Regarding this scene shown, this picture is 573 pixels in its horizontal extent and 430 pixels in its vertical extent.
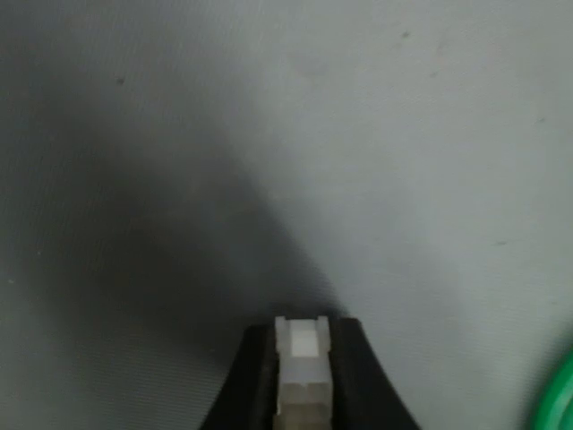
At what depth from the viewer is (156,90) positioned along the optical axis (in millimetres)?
107

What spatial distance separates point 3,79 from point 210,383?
7.7 cm

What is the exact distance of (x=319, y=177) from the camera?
0.110 m

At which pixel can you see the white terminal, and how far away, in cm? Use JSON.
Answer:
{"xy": [304, 367], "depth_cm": 9.8}

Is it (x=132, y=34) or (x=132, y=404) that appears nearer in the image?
(x=132, y=34)

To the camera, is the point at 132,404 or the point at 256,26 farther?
the point at 132,404

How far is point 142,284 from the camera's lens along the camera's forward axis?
0.118m

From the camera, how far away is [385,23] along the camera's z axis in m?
0.102

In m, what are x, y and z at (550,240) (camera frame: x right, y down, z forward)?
(0.054, 0.005, 0.113)

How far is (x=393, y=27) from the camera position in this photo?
4.02 inches

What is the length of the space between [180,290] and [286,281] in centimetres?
2.3

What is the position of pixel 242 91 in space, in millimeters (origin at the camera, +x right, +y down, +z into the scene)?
(-9, -24, 106)

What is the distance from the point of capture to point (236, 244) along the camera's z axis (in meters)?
0.115

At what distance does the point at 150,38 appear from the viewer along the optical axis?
0.104 metres

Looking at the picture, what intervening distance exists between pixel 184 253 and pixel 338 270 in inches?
1.30

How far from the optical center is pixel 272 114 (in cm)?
10.7

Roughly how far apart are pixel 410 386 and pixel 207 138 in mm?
71
